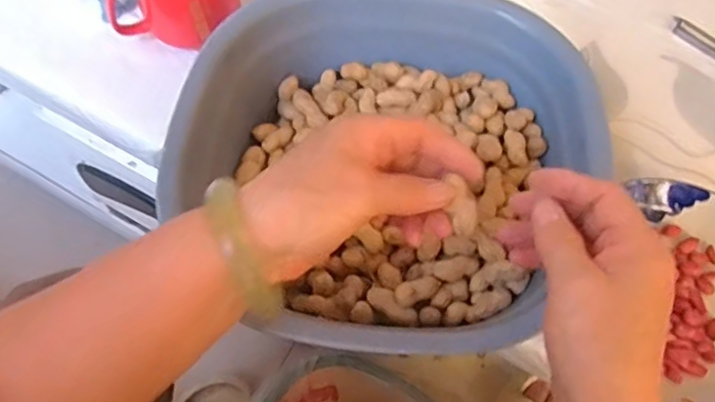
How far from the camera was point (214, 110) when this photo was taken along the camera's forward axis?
46.4 centimetres

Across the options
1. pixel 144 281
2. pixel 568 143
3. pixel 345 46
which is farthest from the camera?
pixel 345 46

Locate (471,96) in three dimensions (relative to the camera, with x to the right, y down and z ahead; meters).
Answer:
(0.102, -0.093, 0.525)

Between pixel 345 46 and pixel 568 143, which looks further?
pixel 345 46

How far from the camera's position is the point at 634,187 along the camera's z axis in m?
0.492

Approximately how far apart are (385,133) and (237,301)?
4.42 inches

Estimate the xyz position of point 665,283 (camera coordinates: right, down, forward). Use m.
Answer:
(0.141, 0.037, 0.270)

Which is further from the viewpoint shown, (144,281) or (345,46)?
(345,46)

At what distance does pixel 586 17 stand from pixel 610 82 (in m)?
0.093

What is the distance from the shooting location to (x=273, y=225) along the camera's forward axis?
0.932ft

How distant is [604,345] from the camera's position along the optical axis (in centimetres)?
25.7

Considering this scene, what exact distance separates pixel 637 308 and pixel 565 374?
0.141ft

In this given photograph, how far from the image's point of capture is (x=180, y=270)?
0.287 m

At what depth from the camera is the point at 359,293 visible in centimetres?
42.7

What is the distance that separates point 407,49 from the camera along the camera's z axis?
1.755ft

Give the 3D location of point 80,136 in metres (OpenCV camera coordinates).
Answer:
(-0.321, -0.077, 0.720)

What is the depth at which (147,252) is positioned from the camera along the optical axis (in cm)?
28.6

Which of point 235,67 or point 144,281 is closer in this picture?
point 144,281

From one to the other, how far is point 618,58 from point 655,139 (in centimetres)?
10.0

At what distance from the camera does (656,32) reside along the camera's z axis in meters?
0.618

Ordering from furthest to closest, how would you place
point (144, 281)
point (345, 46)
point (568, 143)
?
point (345, 46), point (568, 143), point (144, 281)

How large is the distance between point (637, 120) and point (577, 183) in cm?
30.6
